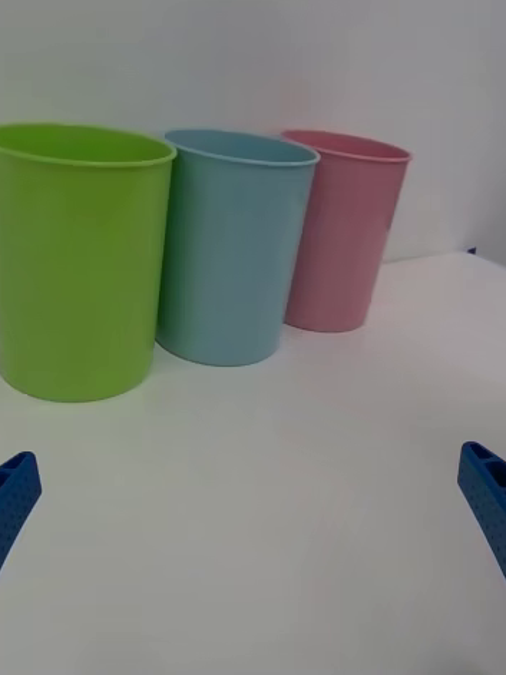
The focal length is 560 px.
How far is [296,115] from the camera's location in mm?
708

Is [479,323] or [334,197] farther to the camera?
[479,323]

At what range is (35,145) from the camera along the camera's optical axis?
52.3 cm

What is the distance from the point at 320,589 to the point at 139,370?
270 millimetres

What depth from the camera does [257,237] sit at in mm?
547

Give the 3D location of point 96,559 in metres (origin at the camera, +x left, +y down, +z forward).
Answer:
(0.104, 0.147, 0.382)

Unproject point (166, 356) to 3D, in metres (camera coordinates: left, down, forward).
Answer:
(0.094, 0.020, 0.622)

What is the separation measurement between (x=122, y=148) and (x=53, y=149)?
66 mm

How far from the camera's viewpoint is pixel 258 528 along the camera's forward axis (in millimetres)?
424

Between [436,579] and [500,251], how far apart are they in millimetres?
952

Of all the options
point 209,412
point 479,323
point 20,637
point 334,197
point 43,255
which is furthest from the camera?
point 479,323

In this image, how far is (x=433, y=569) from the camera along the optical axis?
41.1cm

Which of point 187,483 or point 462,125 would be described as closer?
point 187,483

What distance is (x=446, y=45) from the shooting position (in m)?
0.806

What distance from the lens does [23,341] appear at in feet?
1.647

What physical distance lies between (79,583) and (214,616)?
88 millimetres

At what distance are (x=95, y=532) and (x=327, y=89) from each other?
59.6 cm

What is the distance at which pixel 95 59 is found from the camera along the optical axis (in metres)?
0.535

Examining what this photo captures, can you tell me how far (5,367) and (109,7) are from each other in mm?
358

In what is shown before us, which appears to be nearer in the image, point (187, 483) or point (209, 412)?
point (187, 483)

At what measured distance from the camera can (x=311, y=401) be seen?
0.579 m

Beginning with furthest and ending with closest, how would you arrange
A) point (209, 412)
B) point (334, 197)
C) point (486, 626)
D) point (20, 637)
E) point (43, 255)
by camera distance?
1. point (334, 197)
2. point (209, 412)
3. point (43, 255)
4. point (486, 626)
5. point (20, 637)

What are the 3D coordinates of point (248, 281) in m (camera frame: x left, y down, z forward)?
(0.004, -0.057, 0.570)
